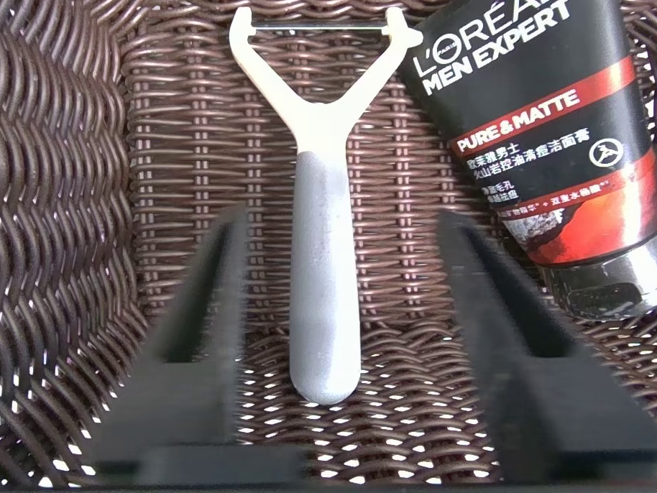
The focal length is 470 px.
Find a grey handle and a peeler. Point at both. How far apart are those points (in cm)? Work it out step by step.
Grey handle: at (324, 282), depth ≈ 14.2 cm
Peeler: at (324, 343), depth ≈ 13.9 cm
Gap in the image plane ≈ 1.8 cm
Depth gap = 14.2 - 13.9 = 0.3 cm
Total distance = √(gap in the image plane² + depth gap²) = √(1.8² + 0.3²) = 1.8 cm
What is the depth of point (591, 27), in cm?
14.2
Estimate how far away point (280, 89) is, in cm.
16.2
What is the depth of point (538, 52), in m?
0.150
